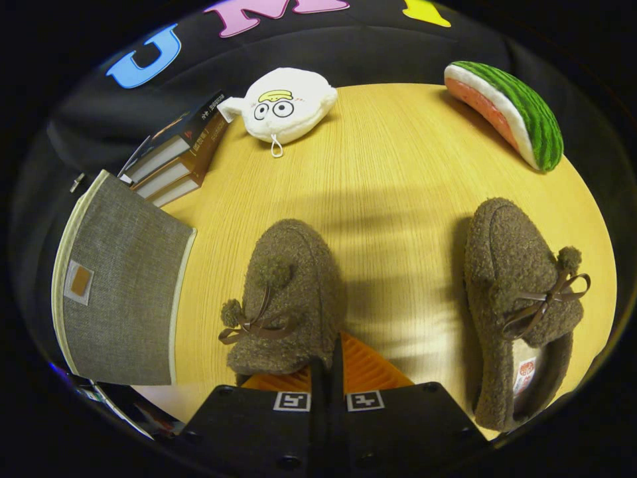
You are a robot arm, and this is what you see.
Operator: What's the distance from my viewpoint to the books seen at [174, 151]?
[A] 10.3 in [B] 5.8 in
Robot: [A]
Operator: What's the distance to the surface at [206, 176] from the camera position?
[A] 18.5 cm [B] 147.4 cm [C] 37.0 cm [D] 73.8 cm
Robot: [C]
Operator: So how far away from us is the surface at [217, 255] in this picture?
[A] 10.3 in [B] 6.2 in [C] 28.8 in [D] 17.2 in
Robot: [A]
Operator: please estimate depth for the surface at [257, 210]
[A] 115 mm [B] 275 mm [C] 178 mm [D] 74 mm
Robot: [B]
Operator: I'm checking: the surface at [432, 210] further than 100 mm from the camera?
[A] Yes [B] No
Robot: [A]
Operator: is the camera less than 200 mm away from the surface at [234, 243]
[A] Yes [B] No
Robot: [B]
